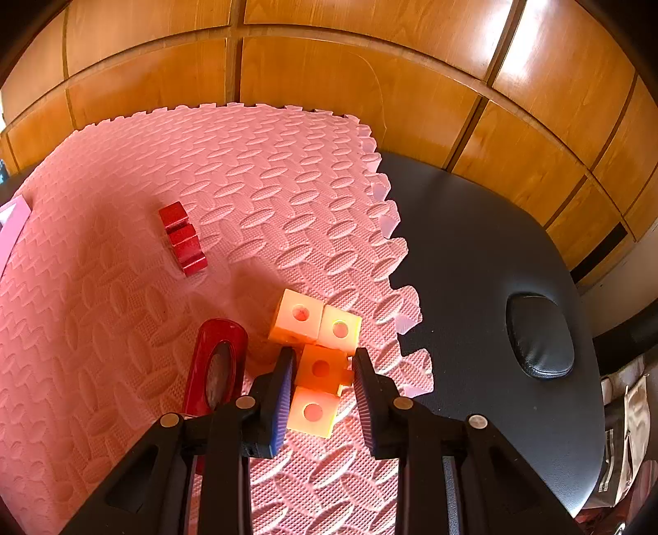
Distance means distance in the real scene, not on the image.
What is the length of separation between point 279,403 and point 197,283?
9.9cm

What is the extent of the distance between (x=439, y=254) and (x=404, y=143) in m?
0.258

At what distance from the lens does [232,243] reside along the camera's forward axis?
164mm

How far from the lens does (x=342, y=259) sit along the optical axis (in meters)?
0.173

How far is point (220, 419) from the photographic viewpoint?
0.067 meters

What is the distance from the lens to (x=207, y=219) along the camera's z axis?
0.171 m

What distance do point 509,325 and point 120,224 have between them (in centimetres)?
37.9

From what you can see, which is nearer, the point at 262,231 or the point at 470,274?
the point at 262,231

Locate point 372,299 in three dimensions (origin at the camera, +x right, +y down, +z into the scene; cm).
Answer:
(3.1, 0.8, 16.2)

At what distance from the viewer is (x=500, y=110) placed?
271 millimetres

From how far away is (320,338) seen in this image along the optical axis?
0.112 meters

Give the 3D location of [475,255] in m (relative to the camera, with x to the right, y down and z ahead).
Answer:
(0.173, -0.037, 0.252)

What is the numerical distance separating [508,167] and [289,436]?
55.9 cm

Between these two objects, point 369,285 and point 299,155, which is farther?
point 299,155

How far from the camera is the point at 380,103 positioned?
1.019 feet

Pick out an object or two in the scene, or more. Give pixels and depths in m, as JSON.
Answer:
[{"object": "red notched block", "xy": [183, 239], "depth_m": 0.121}, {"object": "pink foam mat", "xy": [267, 185], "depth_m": 0.202}]

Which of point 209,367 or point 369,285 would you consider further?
point 369,285

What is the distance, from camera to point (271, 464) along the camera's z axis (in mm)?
99
